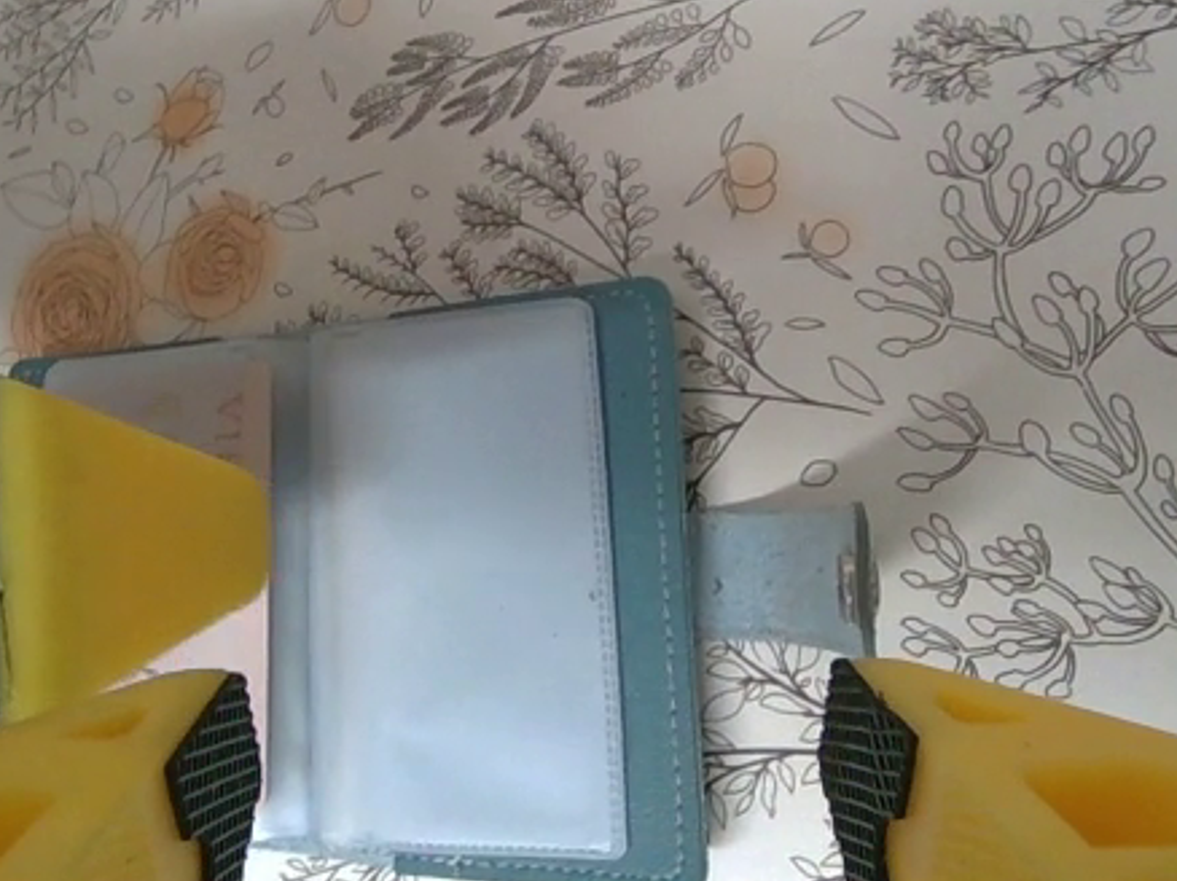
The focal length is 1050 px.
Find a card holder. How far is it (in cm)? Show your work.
Position in the image: (485, 670)
Edge pixels: (343, 325), (416, 871)
Apparent span = √((416 - 343)² + (871 - 325)²) = 551 px
Real span ≈ 10.2 cm
Depth = focal length × real span / apparent span = 1050 × 10.2 / 551 = 19.4 cm
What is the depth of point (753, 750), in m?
0.177
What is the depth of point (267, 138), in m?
0.238
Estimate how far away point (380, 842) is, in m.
0.192
